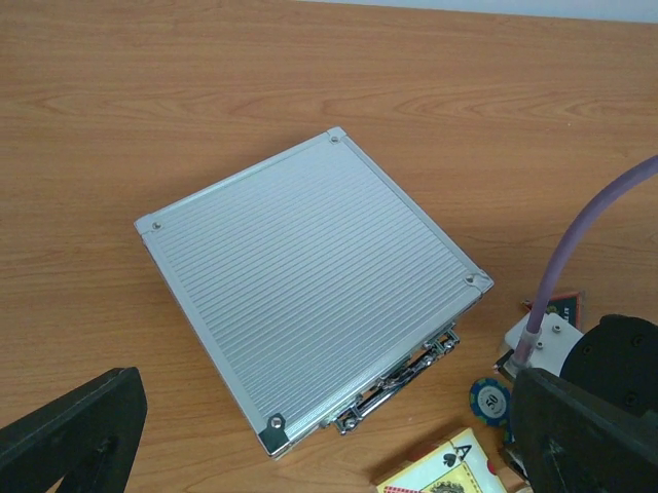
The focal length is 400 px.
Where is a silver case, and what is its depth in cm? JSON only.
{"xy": [308, 299], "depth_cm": 28.9}
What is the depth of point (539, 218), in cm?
44.8
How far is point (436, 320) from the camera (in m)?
0.288
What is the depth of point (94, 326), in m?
0.337
